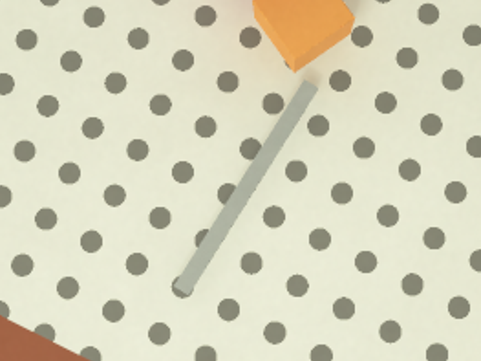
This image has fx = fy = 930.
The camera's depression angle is 85 degrees.
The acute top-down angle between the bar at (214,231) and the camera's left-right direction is 58 degrees.
